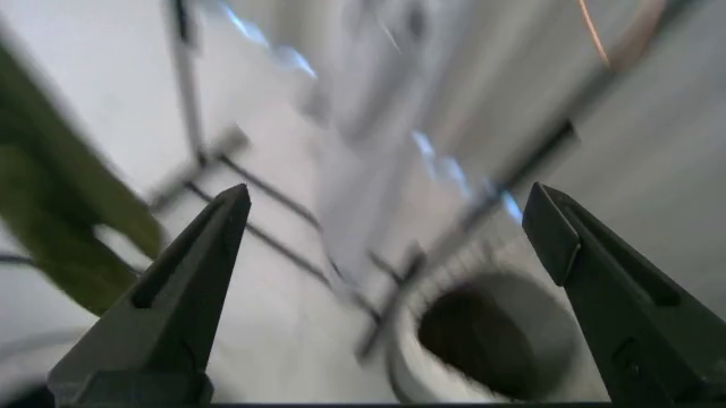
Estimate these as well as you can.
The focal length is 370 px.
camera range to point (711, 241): 1007 mm
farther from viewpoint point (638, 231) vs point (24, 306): point (638, 231)
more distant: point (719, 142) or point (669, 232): point (669, 232)
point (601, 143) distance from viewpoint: 1050 mm
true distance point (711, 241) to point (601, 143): 401 mm
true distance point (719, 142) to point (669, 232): 296 mm
